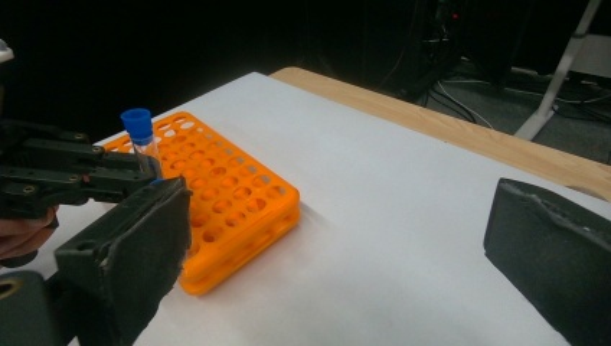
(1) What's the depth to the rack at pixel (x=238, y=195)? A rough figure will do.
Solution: 0.3 m.
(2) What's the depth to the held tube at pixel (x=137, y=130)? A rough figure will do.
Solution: 0.2 m.
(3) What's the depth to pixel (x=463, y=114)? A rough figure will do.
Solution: 1.6 m.
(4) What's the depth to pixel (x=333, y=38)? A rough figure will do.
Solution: 1.5 m.
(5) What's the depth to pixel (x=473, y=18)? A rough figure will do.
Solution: 1.8 m.
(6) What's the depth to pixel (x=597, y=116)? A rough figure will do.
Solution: 1.5 m.
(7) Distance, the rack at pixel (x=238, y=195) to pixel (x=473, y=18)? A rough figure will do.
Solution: 2.0 m.
